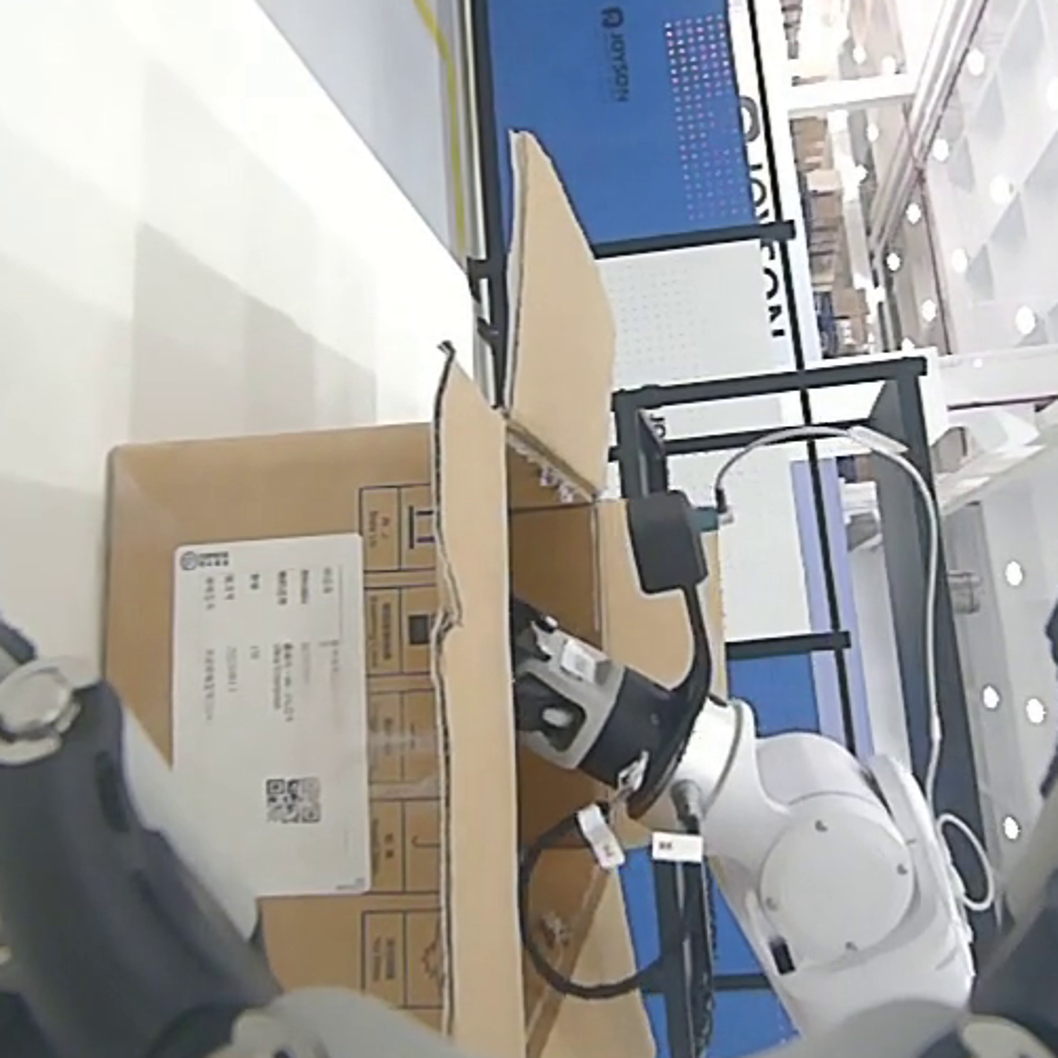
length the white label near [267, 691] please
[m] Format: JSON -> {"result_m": 0.124}
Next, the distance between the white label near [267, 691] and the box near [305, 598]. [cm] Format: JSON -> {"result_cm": 3.5}
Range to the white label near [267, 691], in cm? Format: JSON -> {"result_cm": 36.1}
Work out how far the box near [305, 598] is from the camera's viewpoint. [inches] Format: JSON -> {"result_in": 14.4}
